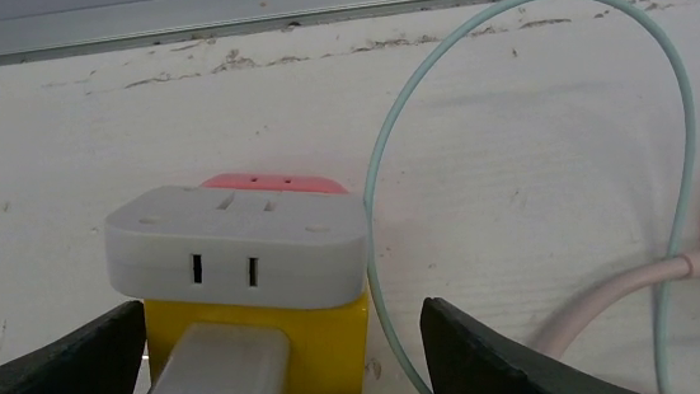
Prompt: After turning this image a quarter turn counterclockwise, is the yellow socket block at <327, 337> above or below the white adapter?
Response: above

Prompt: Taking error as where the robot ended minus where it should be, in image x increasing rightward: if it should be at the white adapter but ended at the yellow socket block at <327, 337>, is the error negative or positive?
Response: positive

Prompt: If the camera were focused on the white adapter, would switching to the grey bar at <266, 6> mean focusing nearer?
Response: no

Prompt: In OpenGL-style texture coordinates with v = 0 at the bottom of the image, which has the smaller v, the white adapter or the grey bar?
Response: the white adapter

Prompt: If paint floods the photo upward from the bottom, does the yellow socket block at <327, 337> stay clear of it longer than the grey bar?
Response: no

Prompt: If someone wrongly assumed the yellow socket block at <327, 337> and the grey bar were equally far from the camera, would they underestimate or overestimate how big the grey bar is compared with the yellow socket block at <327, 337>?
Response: underestimate

